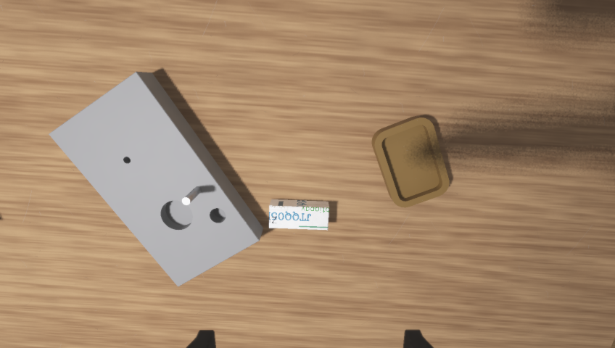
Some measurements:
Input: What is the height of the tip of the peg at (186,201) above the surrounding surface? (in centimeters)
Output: About 3.0 cm.
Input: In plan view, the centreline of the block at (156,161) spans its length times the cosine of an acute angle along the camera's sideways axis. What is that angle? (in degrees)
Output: About 58°.
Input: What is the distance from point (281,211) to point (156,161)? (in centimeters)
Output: About 12.6 cm.
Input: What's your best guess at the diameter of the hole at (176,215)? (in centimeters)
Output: About 3.1 cm.
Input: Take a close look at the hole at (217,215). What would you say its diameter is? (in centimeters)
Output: About 1.6 cm.
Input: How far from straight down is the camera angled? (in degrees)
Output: About 16°.
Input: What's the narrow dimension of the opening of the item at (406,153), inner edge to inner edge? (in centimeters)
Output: About 4.5 cm.
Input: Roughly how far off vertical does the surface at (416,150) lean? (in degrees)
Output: About 90°.
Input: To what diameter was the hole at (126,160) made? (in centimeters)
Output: About 0.7 cm.
